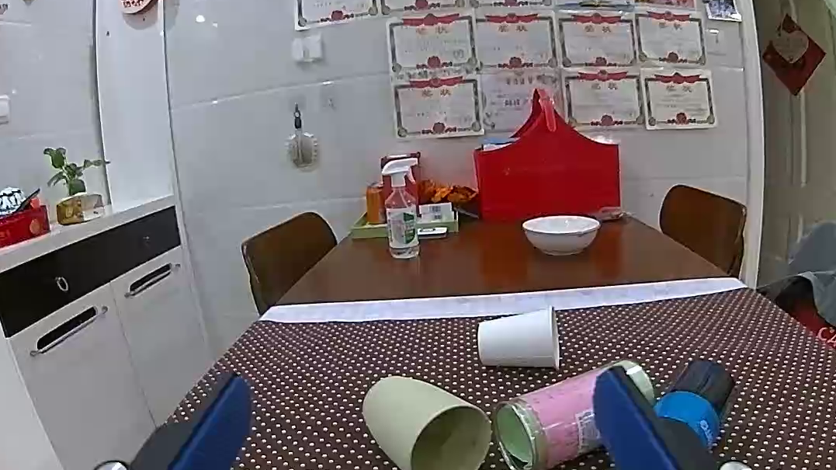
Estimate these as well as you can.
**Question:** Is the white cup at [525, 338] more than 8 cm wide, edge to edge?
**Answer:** no

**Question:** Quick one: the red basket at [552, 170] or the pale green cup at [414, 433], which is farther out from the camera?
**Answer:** Between the pale green cup at [414, 433] and the red basket at [552, 170], the object deeper in the scene is the red basket.

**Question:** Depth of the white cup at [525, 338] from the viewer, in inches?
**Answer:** In camera coordinates, the white cup at [525, 338] has a depth of 20.5 in.

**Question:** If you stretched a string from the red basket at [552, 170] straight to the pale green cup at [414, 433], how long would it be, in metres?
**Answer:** The real-world distance between the red basket at [552, 170] and the pale green cup at [414, 433] is approximately 1.094 m.

